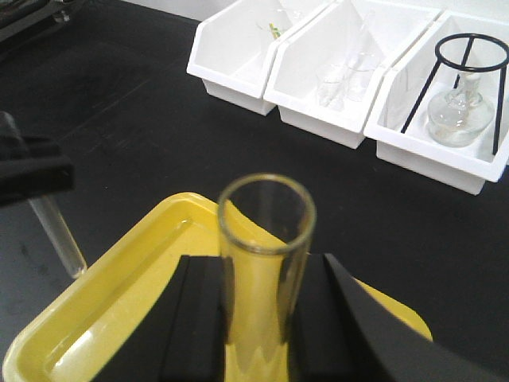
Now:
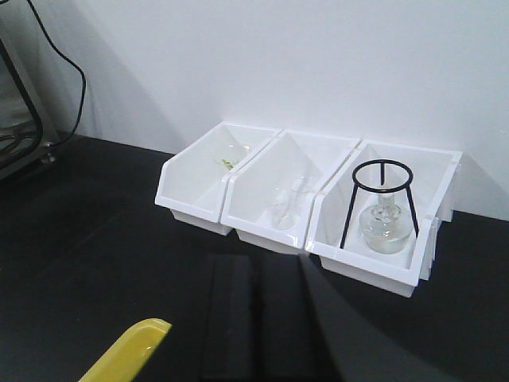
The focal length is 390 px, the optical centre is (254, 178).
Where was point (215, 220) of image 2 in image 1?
[258, 94]
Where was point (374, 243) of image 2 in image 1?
[441, 134]
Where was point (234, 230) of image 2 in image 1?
[276, 108]
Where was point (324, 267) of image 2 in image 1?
[378, 155]
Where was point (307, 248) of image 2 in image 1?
[365, 132]
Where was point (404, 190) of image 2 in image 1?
[498, 71]
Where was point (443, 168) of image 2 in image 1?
out of view
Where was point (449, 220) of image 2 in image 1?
out of view
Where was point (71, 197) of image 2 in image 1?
[89, 61]
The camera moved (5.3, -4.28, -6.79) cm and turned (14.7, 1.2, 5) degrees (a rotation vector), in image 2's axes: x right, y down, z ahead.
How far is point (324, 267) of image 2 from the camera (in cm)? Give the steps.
In image 1: (378, 155)
Lens distortion: small
Corrected for the turn = (378, 155) rotated by (-14.7, -1.2, -5) degrees = (373, 245)
Parallax in x = 373 − 324 = 49 px
Pixels from centre = 373 − 254 = 119 px
Depth = (focal length × move right − pixels from centre × move ahead) / parallax = (390 × 5.3 − 119 × (-6.79)) / 49 = (2067 − (-808.01)) / 49 = 2875.01 / 49 = 58.7 cm
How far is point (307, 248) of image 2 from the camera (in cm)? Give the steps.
In image 1: (365, 132)
Lens distortion: small
Corrected for the turn = (365, 132) rotated by (-14.7, -1.2, -5) degrees = (356, 223)
Parallax in x = 356 − 307 = 49 px
Pixels from centre = 356 − 254 = 102 px
Depth = (focal length × move right − pixels from centre × move ahead) / parallax = (390 × 5.3 − 102 × (-6.79)) / 49 = (2067 − (-692.58)) / 49 = 2759.58 / 49 = 56.3 cm
